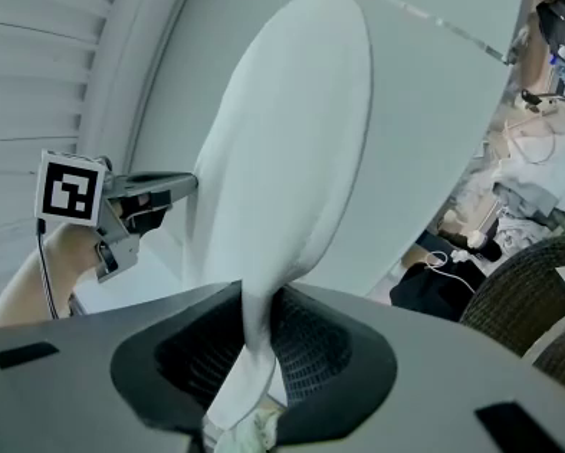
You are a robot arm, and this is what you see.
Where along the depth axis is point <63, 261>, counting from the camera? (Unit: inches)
around 7.0 in

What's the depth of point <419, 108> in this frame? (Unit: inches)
around 27.8 in

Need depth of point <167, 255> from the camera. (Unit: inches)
around 51.0 in

